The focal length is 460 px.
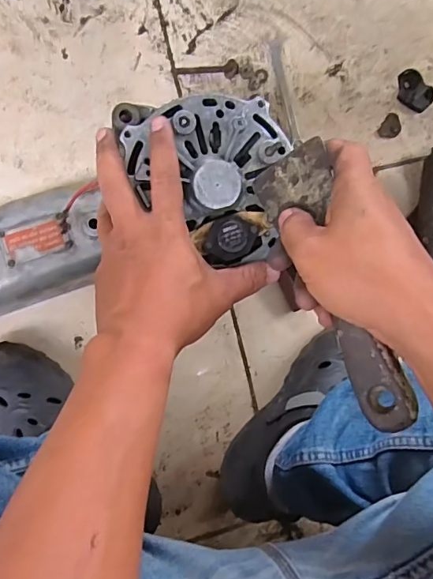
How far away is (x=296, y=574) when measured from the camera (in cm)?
31.2

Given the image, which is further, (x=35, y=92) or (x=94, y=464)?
(x=35, y=92)

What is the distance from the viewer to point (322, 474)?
16.57 inches

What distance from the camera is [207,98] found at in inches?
13.33

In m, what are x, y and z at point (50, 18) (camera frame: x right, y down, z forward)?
(-0.195, -0.318, 0.541)

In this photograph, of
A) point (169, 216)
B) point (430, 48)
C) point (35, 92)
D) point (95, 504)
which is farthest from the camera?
point (430, 48)

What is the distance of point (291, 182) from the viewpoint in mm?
324

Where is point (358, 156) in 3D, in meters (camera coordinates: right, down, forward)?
(0.088, -0.082, 0.284)

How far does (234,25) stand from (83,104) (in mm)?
214

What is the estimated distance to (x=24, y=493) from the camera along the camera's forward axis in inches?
8.71

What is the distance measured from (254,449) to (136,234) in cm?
31.8

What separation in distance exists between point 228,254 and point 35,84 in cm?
37.2

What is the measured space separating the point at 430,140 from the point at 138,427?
56.4 centimetres

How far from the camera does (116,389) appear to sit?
9.71 inches

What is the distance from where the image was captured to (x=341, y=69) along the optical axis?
60.3 cm

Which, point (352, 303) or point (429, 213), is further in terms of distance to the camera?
point (429, 213)

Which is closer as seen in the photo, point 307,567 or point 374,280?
point 374,280

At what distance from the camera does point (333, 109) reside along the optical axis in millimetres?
605

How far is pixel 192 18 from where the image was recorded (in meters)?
0.568

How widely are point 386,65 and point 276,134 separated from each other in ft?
1.194

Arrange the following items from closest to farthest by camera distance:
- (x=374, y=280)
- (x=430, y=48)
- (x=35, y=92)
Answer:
1. (x=374, y=280)
2. (x=35, y=92)
3. (x=430, y=48)

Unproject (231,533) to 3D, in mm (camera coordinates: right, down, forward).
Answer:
(19, 315, 590)

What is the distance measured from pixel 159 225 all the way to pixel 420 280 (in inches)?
6.46
